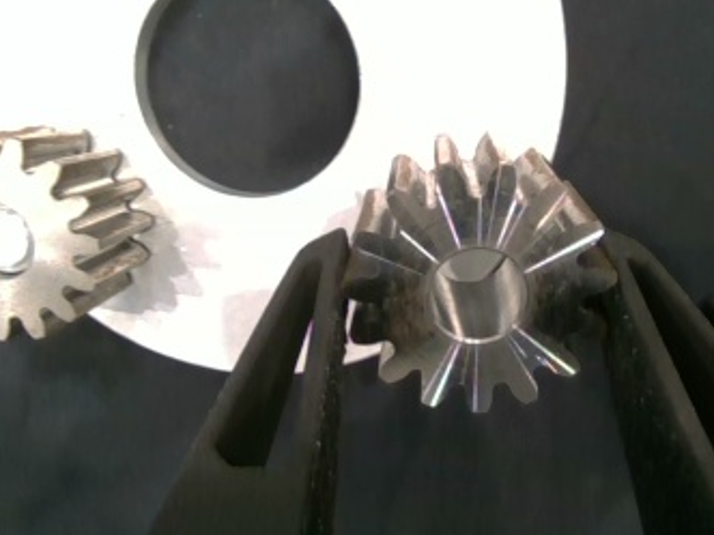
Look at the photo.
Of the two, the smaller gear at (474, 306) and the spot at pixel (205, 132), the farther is the spot at pixel (205, 132).
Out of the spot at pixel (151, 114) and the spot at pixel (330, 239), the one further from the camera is the spot at pixel (151, 114).
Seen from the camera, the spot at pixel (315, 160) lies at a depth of 6.4 inches.
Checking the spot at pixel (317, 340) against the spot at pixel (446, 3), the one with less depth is the spot at pixel (317, 340).
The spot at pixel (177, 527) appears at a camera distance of 2.8 inches.
